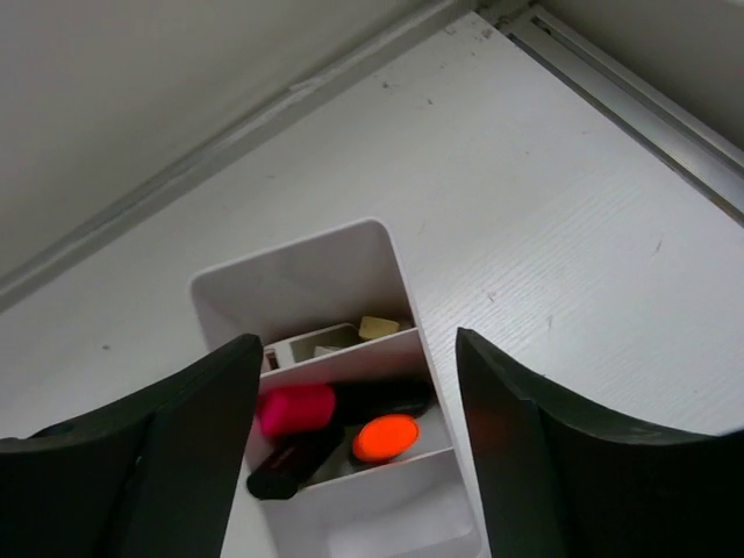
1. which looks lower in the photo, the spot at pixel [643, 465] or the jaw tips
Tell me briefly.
In the photo, the spot at pixel [643, 465] appears lower than the jaw tips.
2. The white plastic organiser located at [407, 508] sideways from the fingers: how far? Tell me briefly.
It's 2.5 cm to the right.
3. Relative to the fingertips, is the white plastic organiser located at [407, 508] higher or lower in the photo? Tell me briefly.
In the photo, the white plastic organiser located at [407, 508] appears lower than the fingertips.
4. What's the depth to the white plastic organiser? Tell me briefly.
27.5 cm or so.
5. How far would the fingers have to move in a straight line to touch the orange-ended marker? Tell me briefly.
The gap is 7.8 cm.
